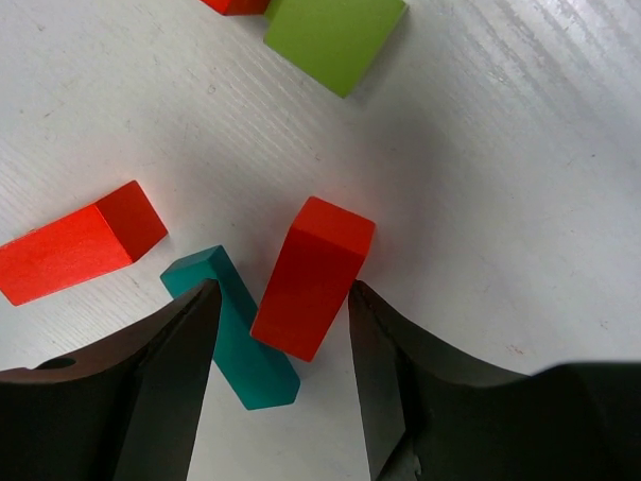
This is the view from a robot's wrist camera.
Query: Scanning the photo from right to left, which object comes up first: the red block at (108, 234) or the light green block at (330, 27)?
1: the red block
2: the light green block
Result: 2
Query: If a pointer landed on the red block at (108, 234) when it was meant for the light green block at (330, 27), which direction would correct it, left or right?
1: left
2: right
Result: 2
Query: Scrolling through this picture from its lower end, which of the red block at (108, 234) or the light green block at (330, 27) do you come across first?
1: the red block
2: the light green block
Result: 1
